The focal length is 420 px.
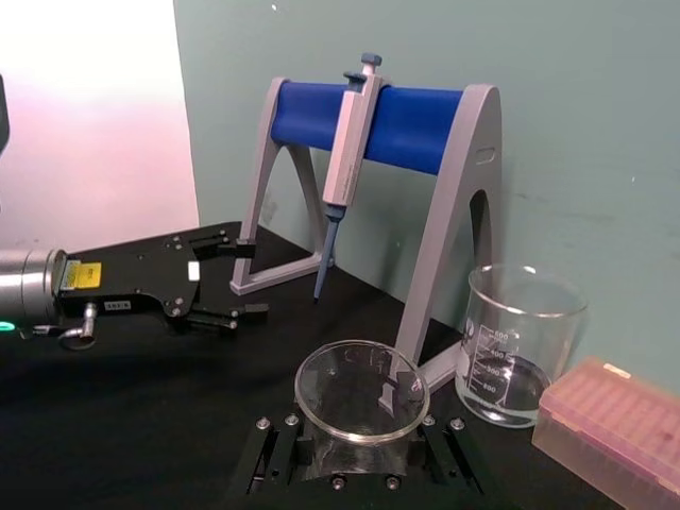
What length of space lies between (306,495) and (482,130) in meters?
0.286

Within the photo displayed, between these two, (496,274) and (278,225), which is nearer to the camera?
(496,274)

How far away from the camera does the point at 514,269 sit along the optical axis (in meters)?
0.390

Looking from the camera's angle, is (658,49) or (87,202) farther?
(87,202)

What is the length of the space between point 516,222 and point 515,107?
0.108 meters

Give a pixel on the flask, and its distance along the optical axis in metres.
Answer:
[361, 387], 0.173 metres

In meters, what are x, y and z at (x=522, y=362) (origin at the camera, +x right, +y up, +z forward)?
(0.148, -0.086, 0.332)

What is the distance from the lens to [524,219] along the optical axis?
404mm

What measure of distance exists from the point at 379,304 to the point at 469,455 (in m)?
0.415

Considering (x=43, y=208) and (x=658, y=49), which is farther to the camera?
(x=43, y=208)

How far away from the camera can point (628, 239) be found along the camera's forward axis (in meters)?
0.339

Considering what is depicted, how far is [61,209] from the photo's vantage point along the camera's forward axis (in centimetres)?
91.0

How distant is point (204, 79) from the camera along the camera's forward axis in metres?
0.877

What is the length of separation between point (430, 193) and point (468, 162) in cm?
17.2

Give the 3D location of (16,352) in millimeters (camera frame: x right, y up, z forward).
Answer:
(-337, -102, 436)

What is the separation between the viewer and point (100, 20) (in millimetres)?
838

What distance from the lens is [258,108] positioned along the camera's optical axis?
0.736 meters

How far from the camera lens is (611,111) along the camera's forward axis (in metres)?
0.326
